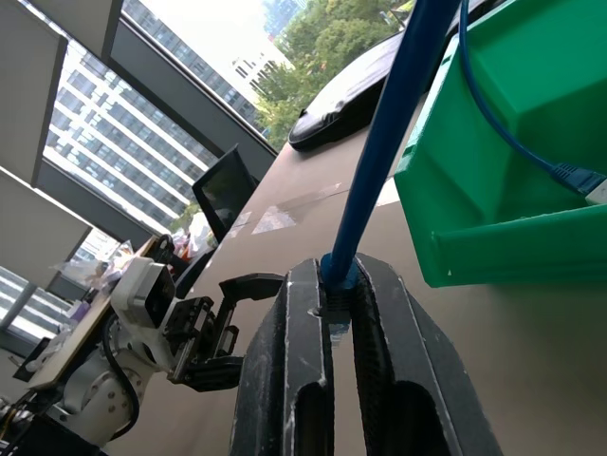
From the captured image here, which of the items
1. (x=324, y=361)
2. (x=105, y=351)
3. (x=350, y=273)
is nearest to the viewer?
(x=324, y=361)

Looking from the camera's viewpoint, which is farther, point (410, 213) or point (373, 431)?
point (410, 213)

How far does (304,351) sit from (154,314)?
0.861ft

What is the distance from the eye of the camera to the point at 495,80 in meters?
0.267

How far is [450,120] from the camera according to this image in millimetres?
225

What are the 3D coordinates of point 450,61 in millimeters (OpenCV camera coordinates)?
(98, -107, 238)

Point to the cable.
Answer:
(388, 142)

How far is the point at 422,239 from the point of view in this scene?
19.8 cm

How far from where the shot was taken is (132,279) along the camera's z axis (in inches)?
11.79

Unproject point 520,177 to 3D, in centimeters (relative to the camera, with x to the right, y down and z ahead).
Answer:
(14.3, -3.3, 23.9)

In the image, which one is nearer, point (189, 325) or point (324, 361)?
point (324, 361)

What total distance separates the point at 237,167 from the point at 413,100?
1026 millimetres

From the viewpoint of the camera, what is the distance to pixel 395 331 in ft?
0.221

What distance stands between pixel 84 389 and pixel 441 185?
0.321 m

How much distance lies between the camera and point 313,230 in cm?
45.0

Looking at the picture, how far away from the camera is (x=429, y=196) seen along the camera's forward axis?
0.202 metres

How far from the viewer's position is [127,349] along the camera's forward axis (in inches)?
13.05

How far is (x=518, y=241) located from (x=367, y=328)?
12.9 centimetres
